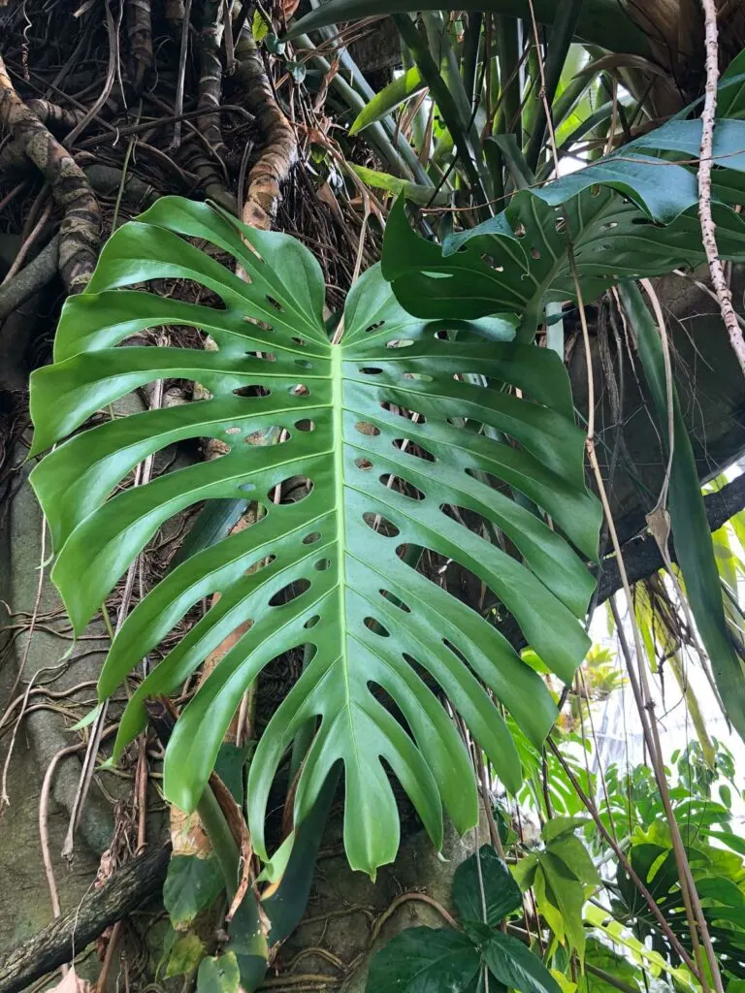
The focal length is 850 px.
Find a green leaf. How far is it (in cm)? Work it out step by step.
Pixel: (325, 521)
Edges: (116, 233), (513, 788)
Span in pixels = sqrt((513 - 116)^2 + (788 - 233)^2) = 682 px
Physical span ≈ 68.0 cm
Distance from the camera = focal length * physical span / span in pixels = 850 * 68.0 / 682 = 84.8 cm
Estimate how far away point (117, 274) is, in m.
0.848
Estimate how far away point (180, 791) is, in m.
0.763
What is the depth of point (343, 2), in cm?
107.4
